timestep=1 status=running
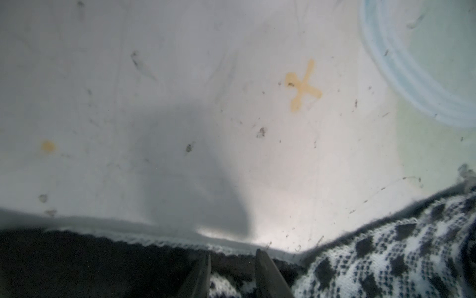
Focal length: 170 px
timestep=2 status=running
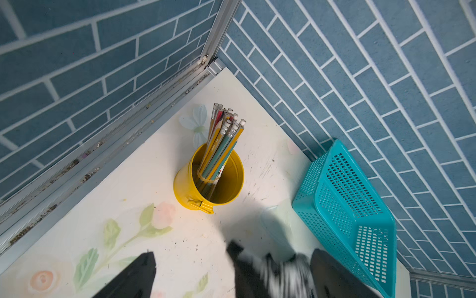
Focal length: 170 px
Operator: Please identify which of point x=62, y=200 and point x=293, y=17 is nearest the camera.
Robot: Point x=62, y=200 is nearer.
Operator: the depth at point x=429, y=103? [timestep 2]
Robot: 355 mm or so.
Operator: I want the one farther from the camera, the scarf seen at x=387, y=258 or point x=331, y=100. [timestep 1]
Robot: The scarf seen at x=387, y=258, I'd say.
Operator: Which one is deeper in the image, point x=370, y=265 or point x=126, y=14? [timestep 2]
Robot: Point x=370, y=265.
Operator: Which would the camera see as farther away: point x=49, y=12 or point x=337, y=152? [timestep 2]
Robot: It's point x=337, y=152.
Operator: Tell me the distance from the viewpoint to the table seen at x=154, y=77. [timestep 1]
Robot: About 67 mm.
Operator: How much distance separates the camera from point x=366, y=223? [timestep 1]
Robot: Point x=366, y=223 sits about 131 mm away.
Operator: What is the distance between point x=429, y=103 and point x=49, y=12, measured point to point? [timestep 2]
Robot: Somewhere around 609 mm.
